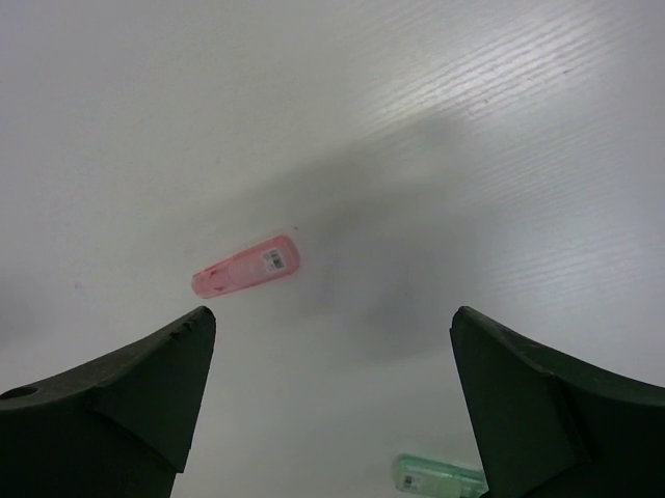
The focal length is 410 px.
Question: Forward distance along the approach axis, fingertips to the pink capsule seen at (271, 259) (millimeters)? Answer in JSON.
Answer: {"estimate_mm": 92}

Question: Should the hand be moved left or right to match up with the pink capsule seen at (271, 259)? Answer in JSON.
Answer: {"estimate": "left"}

